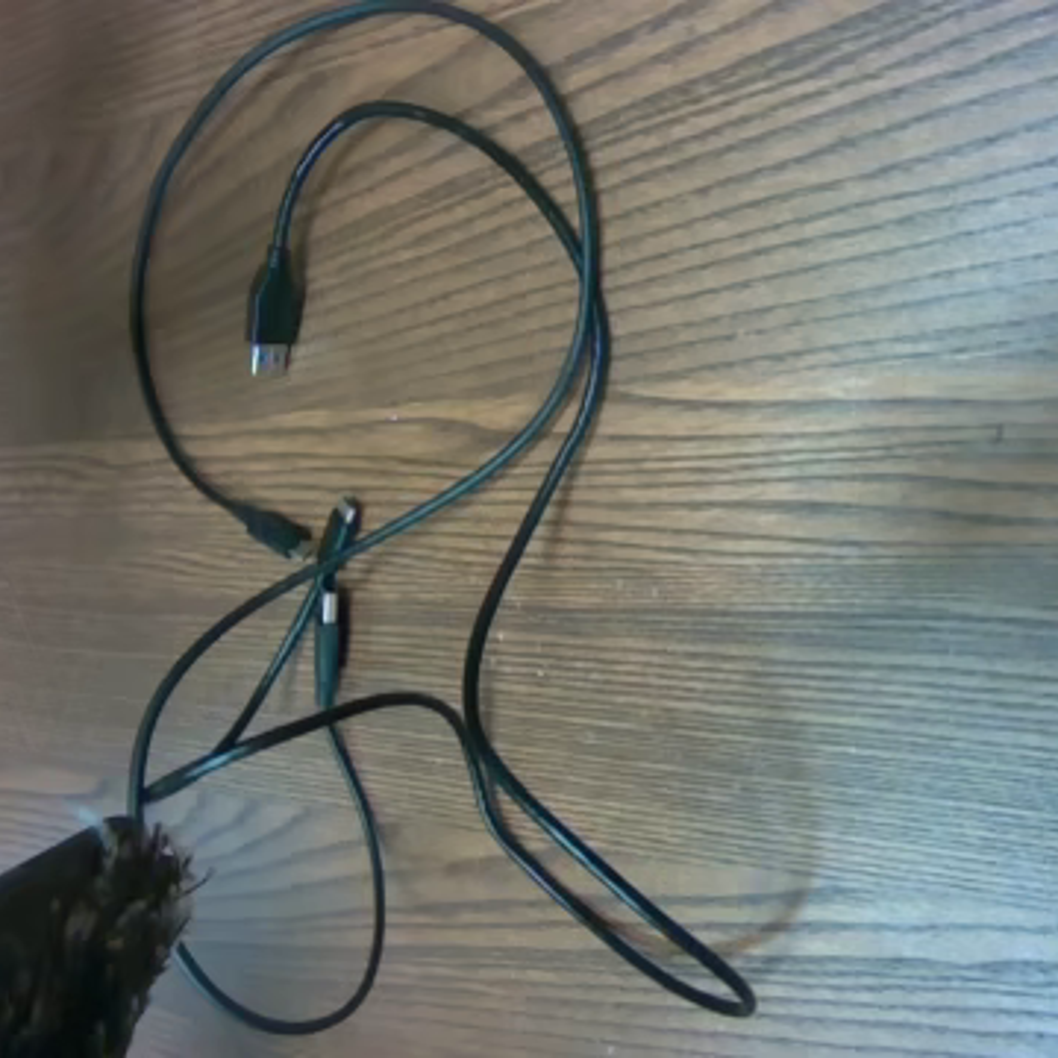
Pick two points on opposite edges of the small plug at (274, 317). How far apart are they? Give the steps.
Real span: about 4.7 cm
Endpoints: (267, 373), (283, 248)
Span in the image = sqrt((283 - 267)^2 + (373 - 248)^2) = 126 px
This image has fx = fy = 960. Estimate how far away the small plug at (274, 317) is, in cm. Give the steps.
Depth = focal length * real span / span in the image = 960 * 4.7 / 126 = 35.8 cm
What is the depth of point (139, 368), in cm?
39.3
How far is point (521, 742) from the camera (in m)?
0.348
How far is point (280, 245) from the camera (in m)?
0.343
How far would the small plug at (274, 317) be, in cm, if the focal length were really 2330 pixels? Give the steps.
Depth = focal length * real span / span in the image = 2330 * 4.7 / 126 = 86.9 cm
